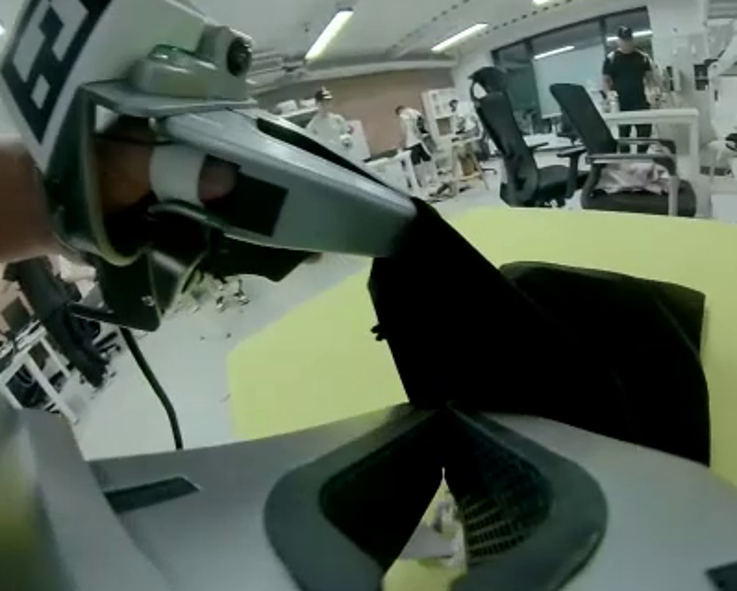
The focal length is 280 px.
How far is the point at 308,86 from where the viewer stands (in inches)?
157.13

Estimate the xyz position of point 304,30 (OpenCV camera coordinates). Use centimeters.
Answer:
(-111.9, -352.5, 298.9)

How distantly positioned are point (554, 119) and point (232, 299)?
620.6 centimetres

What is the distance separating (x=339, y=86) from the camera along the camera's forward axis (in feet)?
13.545

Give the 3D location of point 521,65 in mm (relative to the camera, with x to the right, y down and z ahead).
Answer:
(2682, -4446, 3783)

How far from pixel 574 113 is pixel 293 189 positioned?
134.2 centimetres

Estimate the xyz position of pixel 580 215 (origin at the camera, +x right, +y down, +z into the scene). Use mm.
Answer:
(377, -141, 396)

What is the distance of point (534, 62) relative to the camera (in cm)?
362.8

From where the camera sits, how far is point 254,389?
1.268 ft

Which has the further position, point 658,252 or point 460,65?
point 460,65

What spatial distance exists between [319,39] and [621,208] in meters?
3.900

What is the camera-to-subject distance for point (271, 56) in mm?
3281

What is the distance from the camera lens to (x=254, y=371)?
0.420 meters

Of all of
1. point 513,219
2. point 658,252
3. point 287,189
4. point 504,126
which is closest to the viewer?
point 287,189

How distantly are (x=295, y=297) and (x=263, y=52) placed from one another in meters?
3.590

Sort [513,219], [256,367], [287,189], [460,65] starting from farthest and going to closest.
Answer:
[460,65] → [513,219] → [256,367] → [287,189]

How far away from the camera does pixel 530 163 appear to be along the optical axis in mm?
1226

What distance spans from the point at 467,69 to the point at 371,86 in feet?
6.950

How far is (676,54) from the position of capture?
155.2 centimetres

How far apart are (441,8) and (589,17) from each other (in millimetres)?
2743

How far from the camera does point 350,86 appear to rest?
4171 mm

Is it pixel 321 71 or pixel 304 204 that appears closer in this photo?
pixel 304 204

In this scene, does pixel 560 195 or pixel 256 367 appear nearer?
pixel 256 367
